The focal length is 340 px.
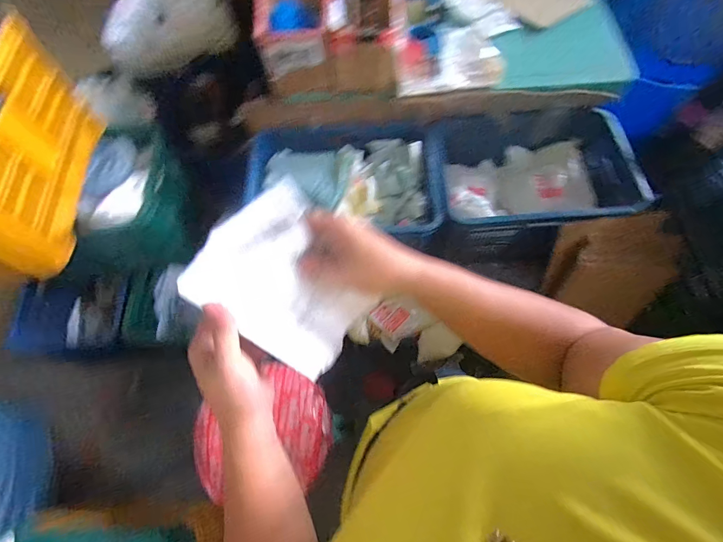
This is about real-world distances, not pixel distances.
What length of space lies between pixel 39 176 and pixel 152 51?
1.23 meters

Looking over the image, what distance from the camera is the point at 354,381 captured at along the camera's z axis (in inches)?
43.30

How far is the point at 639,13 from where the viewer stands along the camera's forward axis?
1059 mm

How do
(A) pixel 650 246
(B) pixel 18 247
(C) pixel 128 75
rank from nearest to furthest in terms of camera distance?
(B) pixel 18 247, (A) pixel 650 246, (C) pixel 128 75

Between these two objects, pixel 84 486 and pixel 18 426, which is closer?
pixel 18 426

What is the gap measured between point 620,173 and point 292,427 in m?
1.13

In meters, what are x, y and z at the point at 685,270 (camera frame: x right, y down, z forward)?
(0.746, 0.001, 0.788)

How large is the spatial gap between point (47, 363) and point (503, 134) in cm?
174.4

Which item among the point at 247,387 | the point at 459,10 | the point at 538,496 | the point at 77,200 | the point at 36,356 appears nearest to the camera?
the point at 538,496

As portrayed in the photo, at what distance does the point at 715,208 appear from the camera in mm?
709

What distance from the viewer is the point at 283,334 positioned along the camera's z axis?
329 millimetres

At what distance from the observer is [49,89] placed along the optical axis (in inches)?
33.84

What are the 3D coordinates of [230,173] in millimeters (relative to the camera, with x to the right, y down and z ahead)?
(-526, -388, 1378)

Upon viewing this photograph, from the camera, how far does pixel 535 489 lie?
6.60 inches

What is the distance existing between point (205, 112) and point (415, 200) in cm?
122.3

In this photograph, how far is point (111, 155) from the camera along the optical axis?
1.07 metres

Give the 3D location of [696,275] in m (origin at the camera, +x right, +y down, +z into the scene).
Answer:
(0.753, 0.011, 0.770)

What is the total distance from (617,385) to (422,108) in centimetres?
90.9

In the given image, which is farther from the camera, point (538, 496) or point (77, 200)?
point (77, 200)

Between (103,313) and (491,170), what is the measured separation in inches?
61.92

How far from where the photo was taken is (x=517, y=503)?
16.9cm

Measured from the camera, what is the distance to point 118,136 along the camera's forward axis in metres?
1.07

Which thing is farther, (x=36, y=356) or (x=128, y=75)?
(x=128, y=75)
